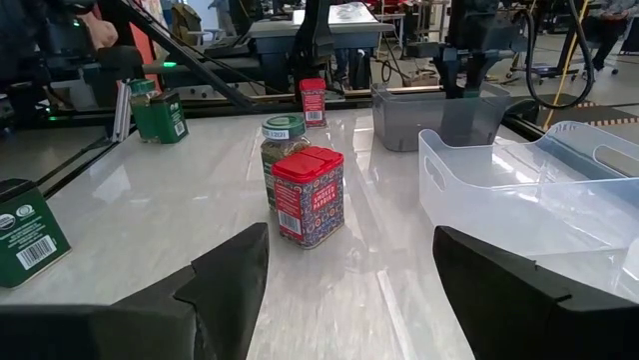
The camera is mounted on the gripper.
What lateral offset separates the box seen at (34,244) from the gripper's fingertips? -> Close to 0.274 metres left.
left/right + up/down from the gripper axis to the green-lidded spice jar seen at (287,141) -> Go 0.046 metres left and 0.021 metres down.
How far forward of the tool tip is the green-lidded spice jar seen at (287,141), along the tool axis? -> Approx. 0.224 metres.
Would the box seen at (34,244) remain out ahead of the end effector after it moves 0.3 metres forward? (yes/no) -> No
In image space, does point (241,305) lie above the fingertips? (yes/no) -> No.
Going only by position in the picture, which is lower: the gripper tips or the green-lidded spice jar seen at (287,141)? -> In the picture, the gripper tips appear lower than the green-lidded spice jar seen at (287,141).
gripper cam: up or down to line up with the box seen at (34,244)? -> Nudge it down.
